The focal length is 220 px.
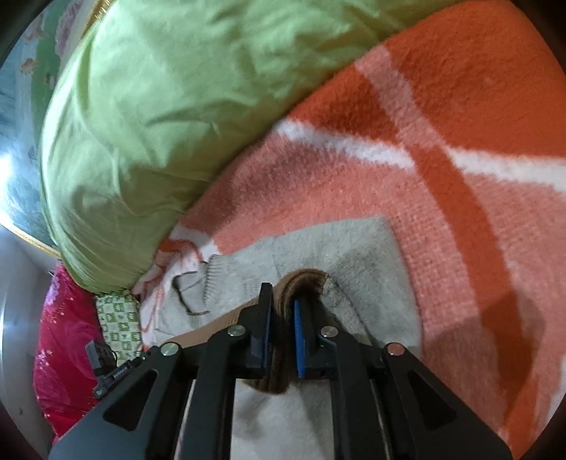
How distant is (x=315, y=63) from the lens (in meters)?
0.133

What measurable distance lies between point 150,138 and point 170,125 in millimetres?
29

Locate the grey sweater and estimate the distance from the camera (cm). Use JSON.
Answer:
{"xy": [353, 247], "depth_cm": 12.6}

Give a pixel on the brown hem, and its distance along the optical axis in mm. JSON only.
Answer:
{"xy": [305, 279], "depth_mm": 111}

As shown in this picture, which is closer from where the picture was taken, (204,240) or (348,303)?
(348,303)

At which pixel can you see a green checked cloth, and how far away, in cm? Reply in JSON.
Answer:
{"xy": [116, 318], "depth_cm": 54.2}

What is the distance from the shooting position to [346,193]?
0.158m

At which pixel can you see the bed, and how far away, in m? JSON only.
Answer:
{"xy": [443, 141], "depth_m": 0.106}

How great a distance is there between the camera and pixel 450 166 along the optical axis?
0.101 m

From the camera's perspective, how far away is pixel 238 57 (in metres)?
0.131

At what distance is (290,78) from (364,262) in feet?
0.489

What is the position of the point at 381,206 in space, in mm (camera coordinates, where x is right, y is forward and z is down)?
(66, 134, -18)

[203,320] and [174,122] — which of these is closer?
[174,122]

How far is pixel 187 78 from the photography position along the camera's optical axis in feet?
0.460

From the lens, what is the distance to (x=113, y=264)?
392mm

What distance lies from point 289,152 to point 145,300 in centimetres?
60.1

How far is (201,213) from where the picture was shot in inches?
10.59

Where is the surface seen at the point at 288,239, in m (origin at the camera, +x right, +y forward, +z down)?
(0.005, 0.170, 0.004)

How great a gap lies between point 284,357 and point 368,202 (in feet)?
0.365

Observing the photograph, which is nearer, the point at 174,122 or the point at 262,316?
the point at 262,316

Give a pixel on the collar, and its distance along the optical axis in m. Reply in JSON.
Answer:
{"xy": [212, 279], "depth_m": 0.241}

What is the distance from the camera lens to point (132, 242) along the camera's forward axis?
32.9 cm
